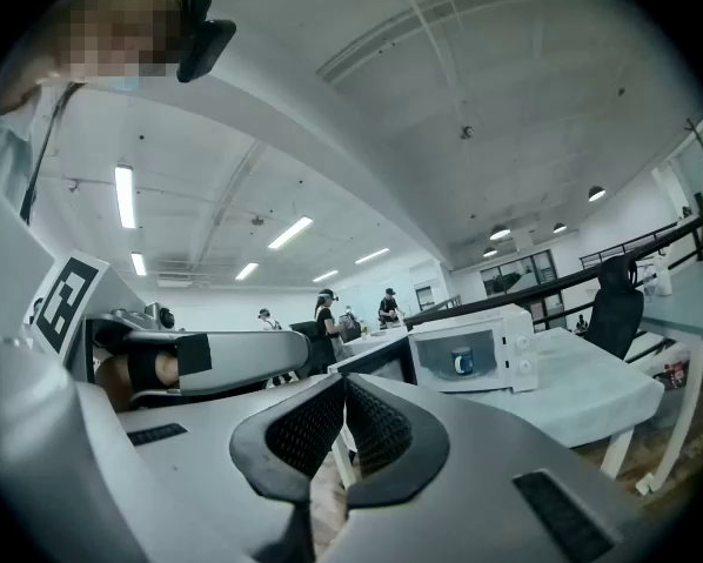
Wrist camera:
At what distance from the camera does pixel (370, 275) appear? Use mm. 5897
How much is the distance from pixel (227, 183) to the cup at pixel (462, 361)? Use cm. 330.2
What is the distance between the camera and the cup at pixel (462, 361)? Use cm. 52.6
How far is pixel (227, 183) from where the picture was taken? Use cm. 217.5
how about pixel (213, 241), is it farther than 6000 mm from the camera No.
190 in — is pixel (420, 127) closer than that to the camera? Yes.
